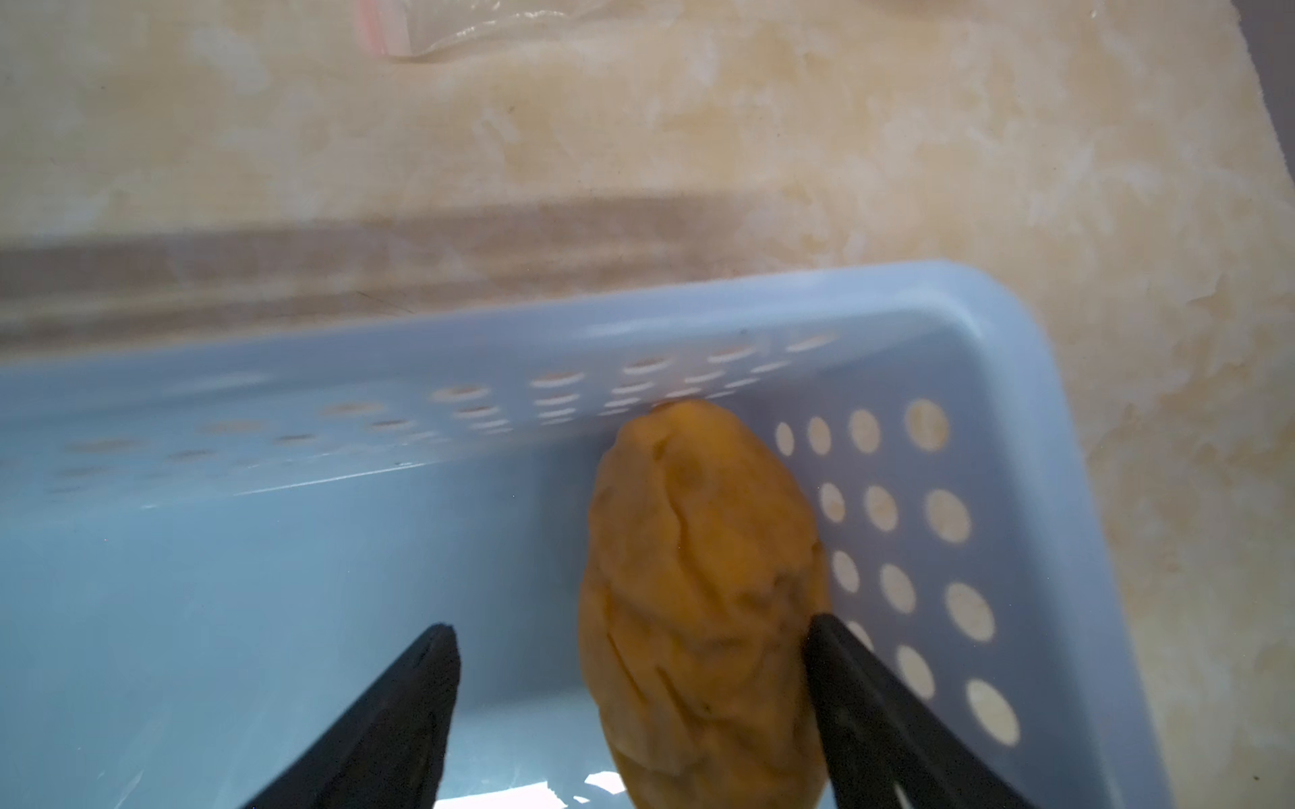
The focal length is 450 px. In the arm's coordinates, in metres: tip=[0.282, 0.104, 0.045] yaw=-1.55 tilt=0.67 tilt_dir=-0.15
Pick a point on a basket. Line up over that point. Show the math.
Basket: pixel (980, 301)
Going straight down, the gripper lands at: (634, 648)
Error right in the picture ~ 0.047 m
Error up in the picture ~ 0.057 m
Picture right, in the arm's axes = (cos(yaw), sin(yaw)) = (cos(-1.55), sin(-1.55)) = (0.021, -1.000)
Picture up, in the arm's axes = (-sin(yaw), cos(yaw)) = (1.000, 0.021)
Move = error right * picture right + error up * picture up = 0.047 * (0.021, -1.000) + 0.057 * (1.000, 0.021) = (0.058, -0.046) m
Target = tip + move = (0.282, 0.104) + (0.058, -0.046) = (0.340, 0.058) m
Length of the move = sqrt(0.058**2 + (-0.046)**2) = 0.074 m
Lined up already (within 0.02 m)? 0.074 >= 0.02, so no
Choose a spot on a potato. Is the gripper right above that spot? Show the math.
Potato: pixel (702, 574)
Going straight down, the gripper lands at: (634, 648)
Error right in the picture ~ 0.011 m
Error up in the picture ~ 0.017 m
Picture right, in the arm's axes = (cos(yaw), sin(yaw)) = (cos(-1.55), sin(-1.55)) = (0.021, -1.000)
Picture up, in the arm's axes = (-sin(yaw), cos(yaw)) = (1.000, 0.021)
Move = error right * picture right + error up * picture up = 0.011 * (0.021, -1.000) + 0.017 * (1.000, 0.021) = (0.017, -0.011) m
Target = tip + move = (0.282, 0.104) + (0.017, -0.011) = (0.299, 0.093) m
Length of the move = sqrt(0.017**2 + (-0.011)**2) = 0.02025 m
Lined up (within 0.02 m)? 0.02025 >= 0.02, so no
